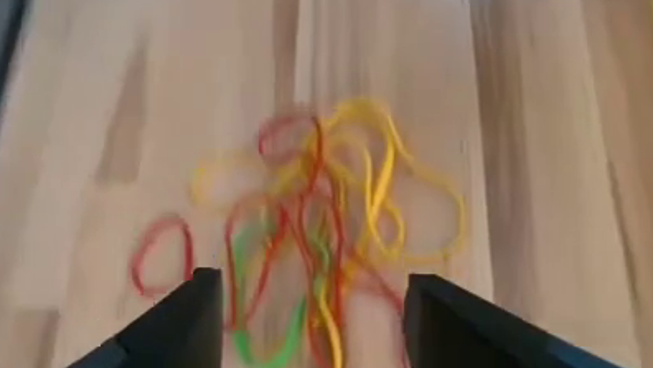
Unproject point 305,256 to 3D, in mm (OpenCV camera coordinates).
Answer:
(-10, 32, 236)

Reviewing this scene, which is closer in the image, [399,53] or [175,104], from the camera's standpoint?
[399,53]

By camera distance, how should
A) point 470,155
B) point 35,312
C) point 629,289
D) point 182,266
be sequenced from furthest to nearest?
point 35,312 → point 182,266 → point 470,155 → point 629,289

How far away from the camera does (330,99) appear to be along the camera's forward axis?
26.4 cm

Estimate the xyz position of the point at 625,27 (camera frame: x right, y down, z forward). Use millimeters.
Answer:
(120, -63, 229)

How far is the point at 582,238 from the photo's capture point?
205 millimetres

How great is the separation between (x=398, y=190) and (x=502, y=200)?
4.2 centimetres

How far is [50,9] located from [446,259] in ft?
1.118

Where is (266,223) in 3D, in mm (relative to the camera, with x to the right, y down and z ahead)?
(-29, 19, 249)

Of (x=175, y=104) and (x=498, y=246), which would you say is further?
(x=175, y=104)

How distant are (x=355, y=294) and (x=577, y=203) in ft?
0.300

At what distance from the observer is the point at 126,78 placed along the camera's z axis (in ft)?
1.057

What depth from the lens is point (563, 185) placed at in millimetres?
214

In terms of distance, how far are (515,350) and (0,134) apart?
375mm

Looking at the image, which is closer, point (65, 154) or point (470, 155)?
point (470, 155)

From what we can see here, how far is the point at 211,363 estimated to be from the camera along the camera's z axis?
0.088m

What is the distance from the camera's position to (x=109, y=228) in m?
0.282

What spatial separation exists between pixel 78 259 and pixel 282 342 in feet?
0.439

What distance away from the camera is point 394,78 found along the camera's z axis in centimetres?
25.7

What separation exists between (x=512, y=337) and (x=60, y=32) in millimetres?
383

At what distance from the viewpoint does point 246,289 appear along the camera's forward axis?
0.789ft

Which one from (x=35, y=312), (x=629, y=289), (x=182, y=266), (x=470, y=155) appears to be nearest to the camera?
(x=629, y=289)

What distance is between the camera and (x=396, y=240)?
0.742 feet
